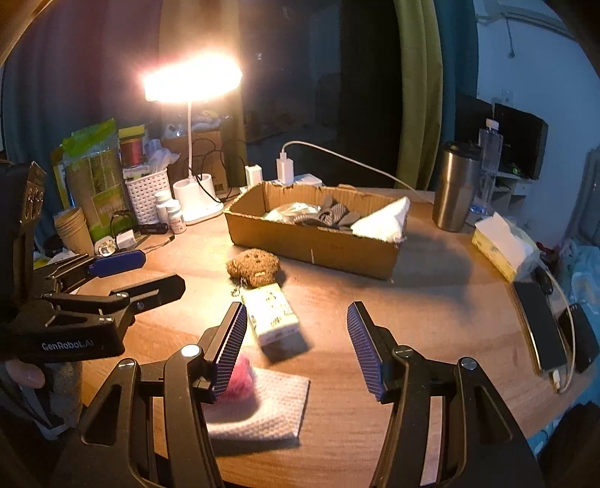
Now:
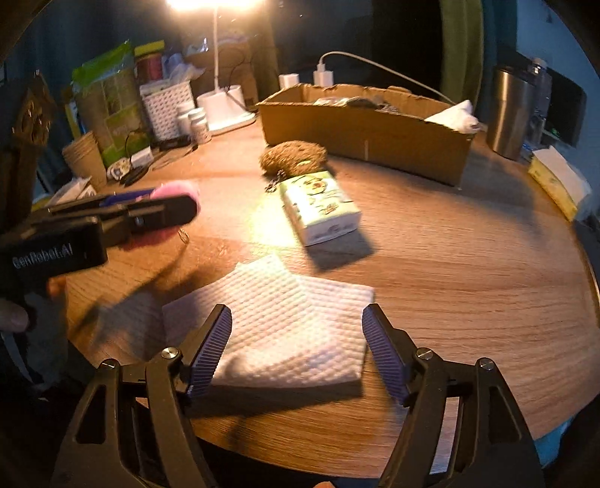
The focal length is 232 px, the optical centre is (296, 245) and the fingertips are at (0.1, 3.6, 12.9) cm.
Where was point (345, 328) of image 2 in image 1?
[287, 405]
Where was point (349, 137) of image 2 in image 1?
[298, 246]
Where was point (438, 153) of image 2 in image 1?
[370, 258]
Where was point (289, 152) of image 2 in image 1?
[249, 264]
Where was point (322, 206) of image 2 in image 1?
[271, 318]
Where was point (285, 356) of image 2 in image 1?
[248, 421]
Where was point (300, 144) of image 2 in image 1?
[258, 255]
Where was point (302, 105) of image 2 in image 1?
[260, 220]
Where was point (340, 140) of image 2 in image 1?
[291, 248]
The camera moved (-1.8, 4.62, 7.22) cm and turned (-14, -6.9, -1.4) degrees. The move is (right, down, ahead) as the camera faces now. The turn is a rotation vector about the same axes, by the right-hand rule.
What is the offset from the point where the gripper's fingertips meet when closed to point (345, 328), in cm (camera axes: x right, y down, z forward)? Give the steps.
Match in image 1: (287, 405)
Lens distortion: too large to triangulate
Estimated depth ≈ 12.9 cm
Right of the camera ≈ 2.9 cm
Down from the camera ≈ 4.9 cm
From the fingertips = (right, down, depth) - fingertips = (2.9, 4.9, 12.9) - (0.1, 3.6, 12.9) = (2.8, 1.3, 0.0) cm
Between the fingers? maybe
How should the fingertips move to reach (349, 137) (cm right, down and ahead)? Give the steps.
Match in image 1: (298, 246)
Lens distortion: too large to triangulate
Estimated depth ≈ 23.6 cm
Right of the camera ≈ 5.9 cm
Down from the camera ≈ -12.1 cm
From the fingertips = (right, down, depth) - fingertips = (5.9, -12.1, 23.6) - (0.1, 3.6, 12.9) = (5.8, -15.7, 10.7) cm
Between the fingers? no
